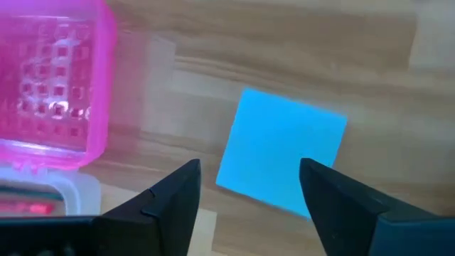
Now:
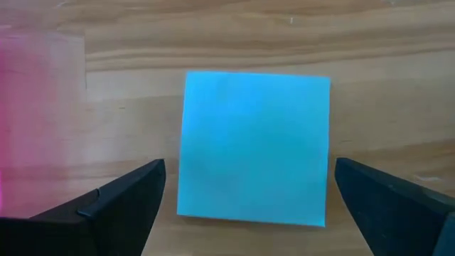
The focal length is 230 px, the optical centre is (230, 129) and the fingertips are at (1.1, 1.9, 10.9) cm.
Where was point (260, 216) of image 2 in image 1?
[270, 199]
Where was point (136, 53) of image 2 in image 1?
[210, 63]
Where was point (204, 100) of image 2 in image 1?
[252, 112]
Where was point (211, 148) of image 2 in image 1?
[250, 146]
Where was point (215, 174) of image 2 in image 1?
[248, 164]
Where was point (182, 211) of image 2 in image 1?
[219, 182]
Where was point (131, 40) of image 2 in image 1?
[209, 52]
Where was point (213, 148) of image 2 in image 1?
[251, 146]
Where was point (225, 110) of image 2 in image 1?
[265, 122]
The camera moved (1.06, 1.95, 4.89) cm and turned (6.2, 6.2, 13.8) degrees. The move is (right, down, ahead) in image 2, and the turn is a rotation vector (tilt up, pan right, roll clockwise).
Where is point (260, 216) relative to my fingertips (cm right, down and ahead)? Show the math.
Same point in image 1: (270, 199)
Lens distortion: small
Corrected for the turn = (270, 199) rotated by (-6.2, -6.2, -13.8) degrees = (265, 217)
Shift in x = 265 - 260 = 5 px, too small to triangulate
Depth ~ 11.6 cm
Right of the camera = (x - centre x) * depth / focal length = (260 - 230) * 11.6 / 230 = 1.5 cm
Down from the camera = (y - centre y) * depth / focal length = (216 - 129) * 11.6 / 230 = 4.4 cm
Offset = (right, down, depth) - fingertips = (1.5, 4.4, 11.6) - (1.1, 1.9, 10.9) = (0.4, 2.5, 0.7) cm
If I closed now, would that point be between the fingertips? no
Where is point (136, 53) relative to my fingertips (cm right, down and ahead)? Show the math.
Same point in image 1: (210, 63)
Lens distortion: small
Corrected for the turn = (210, 63) rotated by (-6.2, -6.2, -13.8) degrees = (173, 98)
Shift in y = 98 - 53 = 45 px
Pixels from centre = 98 - 129 = -31 px
Depth = (focal length * move down - pixels from centre * move ahead) / shift = (230 * 1.95 - (-31) * 4.89) / 45 = (448.5 - (-151.59)) / 45 = 600.09 / 45 = 13.3 cm
Right of the camera = (x - centre x) * depth / focal length = (136 - 230) * 13.3 / 230 = -5.4 cm
Down from the camera = (y - centre y) * depth / focal length = (53 - 129) * 13.3 / 230 = -4.4 cm
Offset = (right, down, depth) - fingertips = (-5.4, -4.4, 13.3) - (1.1, 1.9, 10.9) = (-6.5, -6.3, 2.4) cm
If I closed now, would that point be between the fingertips? no
